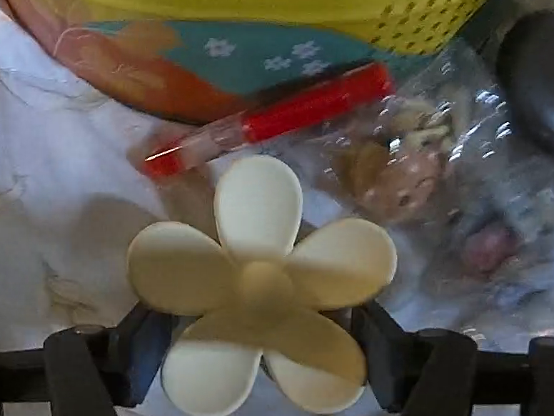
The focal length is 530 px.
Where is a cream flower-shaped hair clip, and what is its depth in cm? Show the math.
Pixel: (255, 292)
Edge pixels: (135, 292), (390, 279)
Size in the image = sqrt((390 - 135)**2 + (292 - 279)**2) = 255 px
True size ~ 6.6 cm
Distance = focal length * true size / size in the image = 530 * 6.6 / 255 = 13.7 cm
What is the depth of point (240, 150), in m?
0.18
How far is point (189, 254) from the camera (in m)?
0.14
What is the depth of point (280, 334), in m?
0.13
